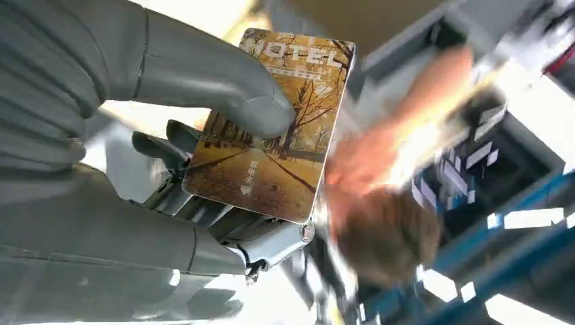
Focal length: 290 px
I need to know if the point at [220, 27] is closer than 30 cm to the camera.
no
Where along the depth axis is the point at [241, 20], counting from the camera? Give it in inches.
The depth is 18.8 in.
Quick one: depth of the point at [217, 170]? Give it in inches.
Estimated at 4.8 in.
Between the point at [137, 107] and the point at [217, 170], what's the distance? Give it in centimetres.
43.5 cm
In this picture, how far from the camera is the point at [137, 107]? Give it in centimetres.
Roughly 48.5 cm from the viewpoint.
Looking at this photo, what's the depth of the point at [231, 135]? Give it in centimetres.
About 12.6 cm.
